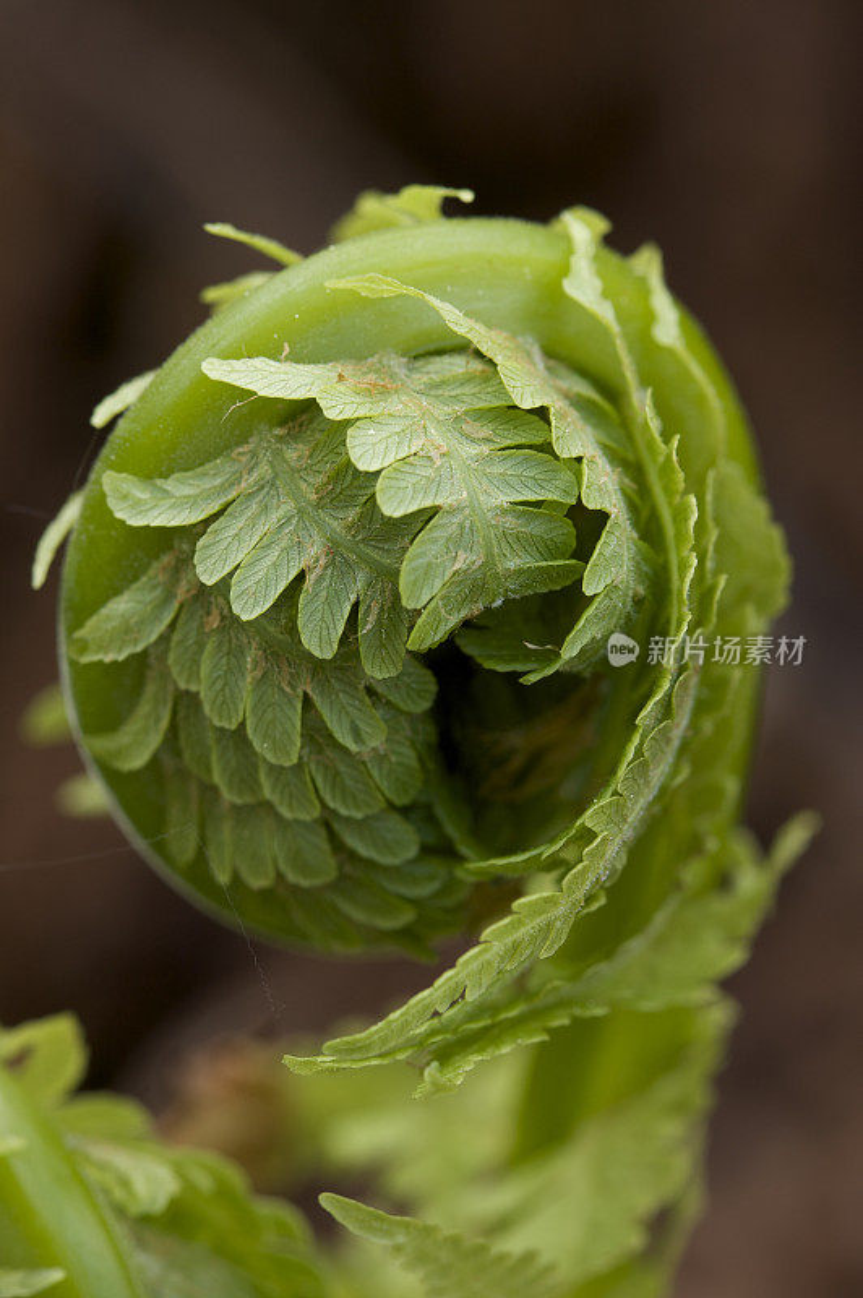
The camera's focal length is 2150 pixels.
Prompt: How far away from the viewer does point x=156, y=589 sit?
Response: 10 cm.

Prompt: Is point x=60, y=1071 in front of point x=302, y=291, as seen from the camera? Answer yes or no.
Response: No.

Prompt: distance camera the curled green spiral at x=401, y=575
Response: 10 cm.

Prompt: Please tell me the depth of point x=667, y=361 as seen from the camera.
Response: 11 cm.

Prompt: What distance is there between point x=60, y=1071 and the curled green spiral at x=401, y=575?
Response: 5 cm.

